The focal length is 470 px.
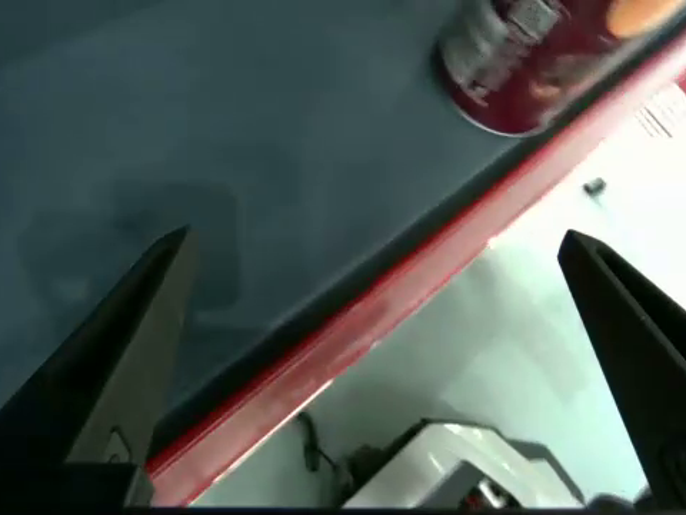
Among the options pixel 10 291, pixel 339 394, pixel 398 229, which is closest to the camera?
pixel 10 291

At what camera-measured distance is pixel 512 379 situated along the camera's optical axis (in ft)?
3.800

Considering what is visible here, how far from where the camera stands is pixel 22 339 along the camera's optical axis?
14.6 centimetres

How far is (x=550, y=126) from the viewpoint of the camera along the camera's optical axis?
23.0cm

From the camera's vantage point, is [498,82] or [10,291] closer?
[10,291]

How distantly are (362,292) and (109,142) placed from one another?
0.110 meters

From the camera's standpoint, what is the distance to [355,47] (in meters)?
0.219

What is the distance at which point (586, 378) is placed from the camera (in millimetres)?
1213

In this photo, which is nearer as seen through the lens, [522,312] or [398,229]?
[398,229]

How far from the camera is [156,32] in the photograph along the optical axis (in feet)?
0.648

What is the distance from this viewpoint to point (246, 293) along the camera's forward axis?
16.6cm

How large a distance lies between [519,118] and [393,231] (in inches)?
3.25

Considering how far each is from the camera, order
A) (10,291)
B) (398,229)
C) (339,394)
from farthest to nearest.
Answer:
(339,394) > (398,229) > (10,291)

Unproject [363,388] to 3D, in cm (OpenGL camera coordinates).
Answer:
(4.8, -29.7, -105.6)

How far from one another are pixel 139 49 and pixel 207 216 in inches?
3.17

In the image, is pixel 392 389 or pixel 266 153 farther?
pixel 392 389

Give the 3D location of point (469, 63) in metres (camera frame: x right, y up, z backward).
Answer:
(0.055, 0.084, -0.204)

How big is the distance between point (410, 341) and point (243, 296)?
0.989 metres

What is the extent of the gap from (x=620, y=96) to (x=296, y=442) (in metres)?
0.910

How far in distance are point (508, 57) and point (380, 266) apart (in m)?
0.100

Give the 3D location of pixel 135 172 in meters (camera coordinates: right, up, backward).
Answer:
(-0.076, 0.031, -0.173)

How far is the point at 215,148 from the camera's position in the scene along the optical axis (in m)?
0.184

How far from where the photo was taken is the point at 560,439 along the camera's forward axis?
3.610ft
